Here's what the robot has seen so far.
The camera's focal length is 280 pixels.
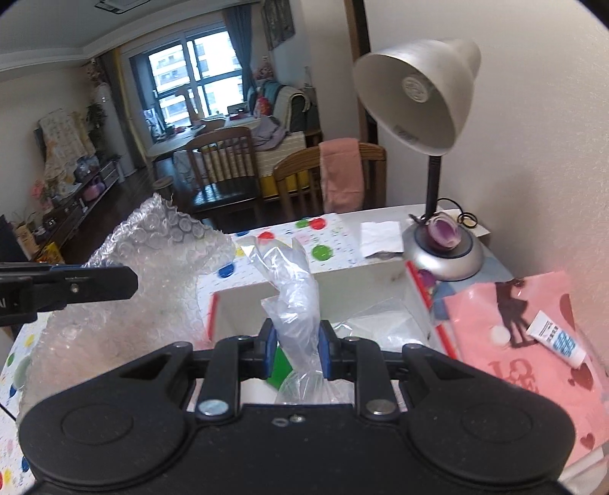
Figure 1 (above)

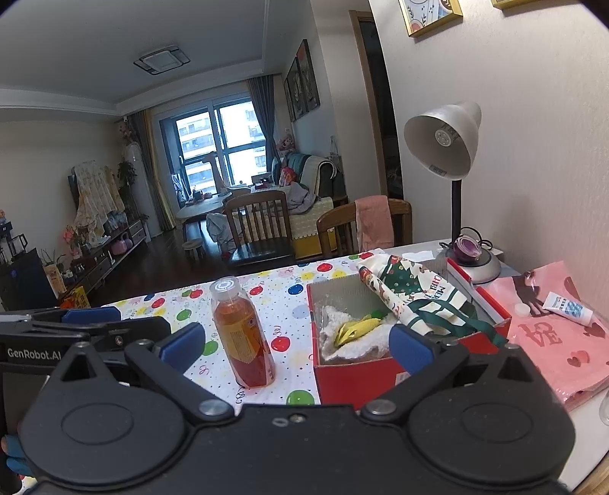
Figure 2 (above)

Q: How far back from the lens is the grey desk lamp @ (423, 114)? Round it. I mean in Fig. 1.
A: 1ft.
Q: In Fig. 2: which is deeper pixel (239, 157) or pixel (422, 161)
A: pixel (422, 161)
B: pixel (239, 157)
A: B
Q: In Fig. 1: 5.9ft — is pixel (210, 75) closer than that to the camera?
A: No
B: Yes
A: A
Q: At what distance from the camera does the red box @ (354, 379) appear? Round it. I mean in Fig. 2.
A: 1ft.
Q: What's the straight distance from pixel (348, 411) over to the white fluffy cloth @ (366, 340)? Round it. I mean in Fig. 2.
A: 1ft.
